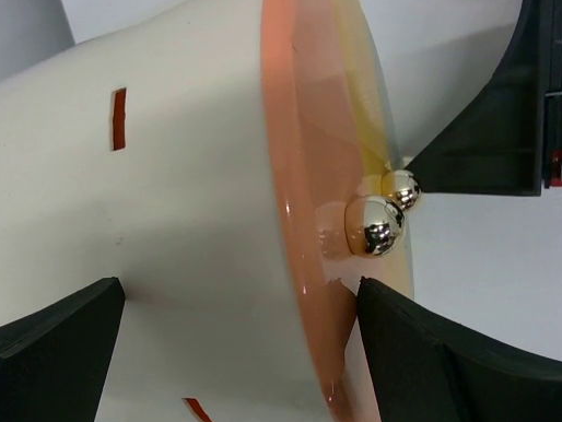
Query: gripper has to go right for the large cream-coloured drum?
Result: No.
